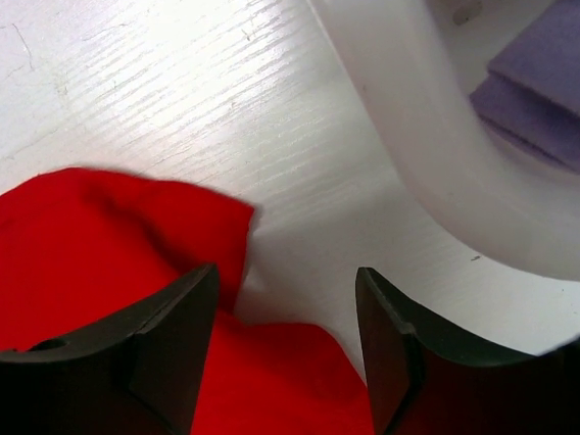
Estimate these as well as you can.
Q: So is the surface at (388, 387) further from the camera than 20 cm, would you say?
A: No
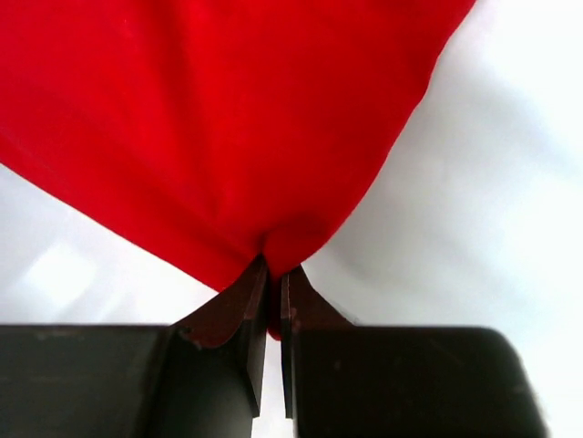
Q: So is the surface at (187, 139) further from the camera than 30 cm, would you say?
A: No
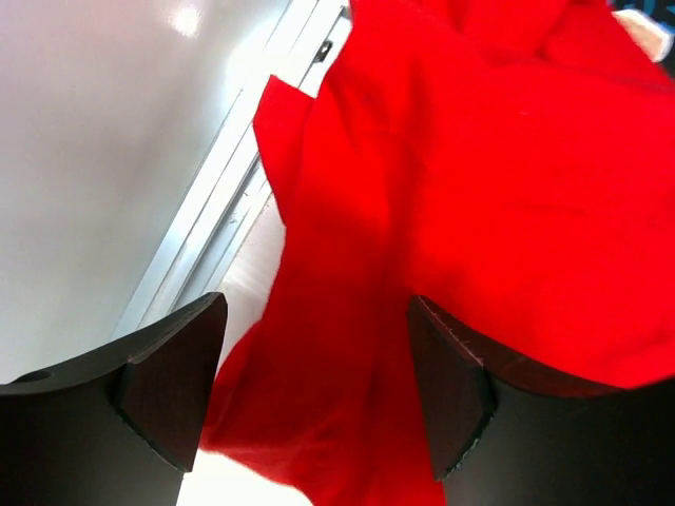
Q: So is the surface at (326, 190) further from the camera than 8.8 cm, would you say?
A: Yes
